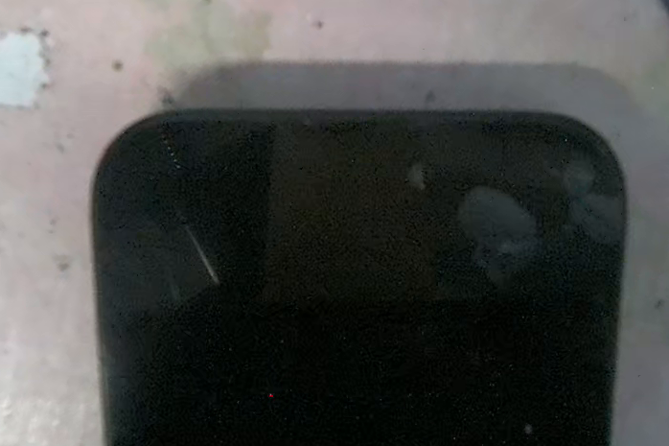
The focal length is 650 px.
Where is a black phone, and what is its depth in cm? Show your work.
Position in the image: (360, 392)
Edge pixels: (104, 427), (610, 427)
Apparent size = 610 − 104 = 506 px
Physical size ≈ 6.9 cm
Distance = focal length × physical size / apparent size = 650 × 6.9 / 506 = 8.9 cm
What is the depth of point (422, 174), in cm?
8.5
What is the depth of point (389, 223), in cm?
8.5
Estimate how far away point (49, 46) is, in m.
0.09
